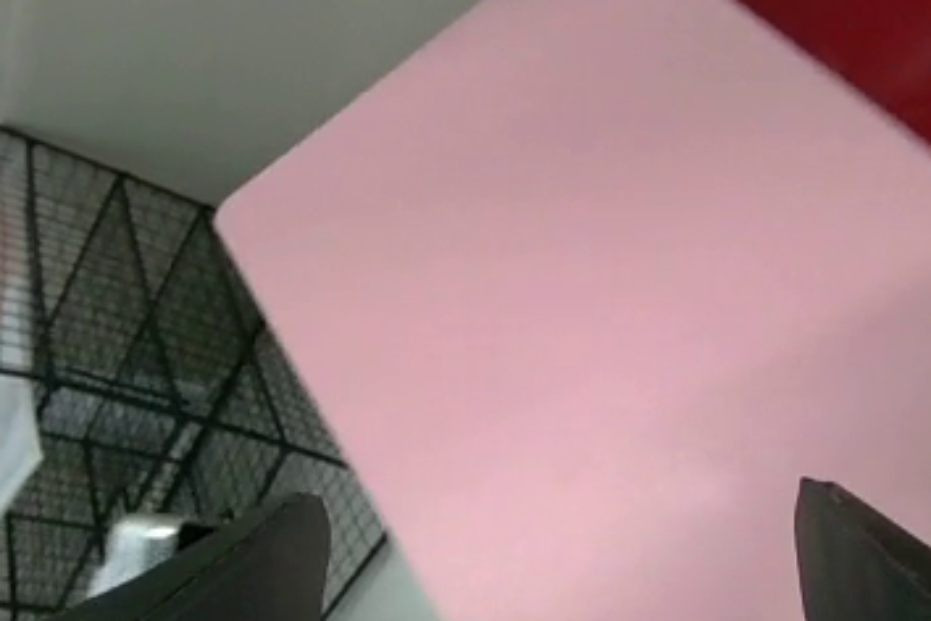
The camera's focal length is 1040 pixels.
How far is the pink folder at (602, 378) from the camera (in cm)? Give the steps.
Real size: about 21.8 cm
Edges: (398, 545), (906, 131)
Size in the image = sqrt((906 - 398)^2 + (545 - 131)^2) = 655 px
Depth = focal length * real size / size in the image = 1040 * 21.8 / 655 = 34.6 cm
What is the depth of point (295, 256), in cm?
40.8
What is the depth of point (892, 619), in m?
0.101
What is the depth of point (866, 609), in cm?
11.1
